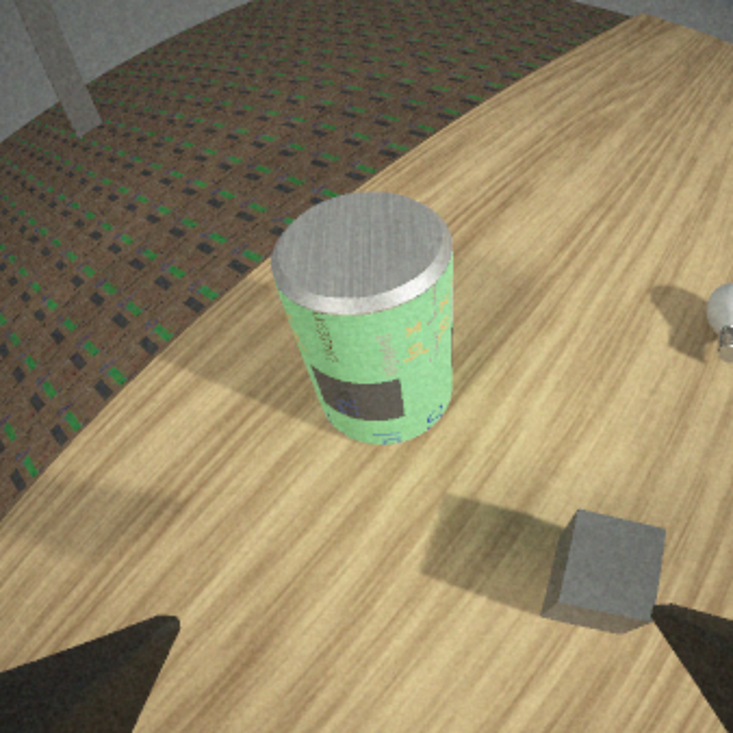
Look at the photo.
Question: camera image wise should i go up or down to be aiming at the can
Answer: up

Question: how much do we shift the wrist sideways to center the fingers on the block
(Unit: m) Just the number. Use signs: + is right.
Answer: 0.081

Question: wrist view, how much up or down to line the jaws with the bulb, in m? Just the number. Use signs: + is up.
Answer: 0.081

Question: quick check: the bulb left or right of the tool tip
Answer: right

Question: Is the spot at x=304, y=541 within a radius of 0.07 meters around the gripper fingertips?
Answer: Nope.

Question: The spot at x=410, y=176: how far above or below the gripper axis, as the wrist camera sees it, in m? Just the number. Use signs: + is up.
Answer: 0.201

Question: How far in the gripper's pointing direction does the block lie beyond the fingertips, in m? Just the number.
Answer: 0.079

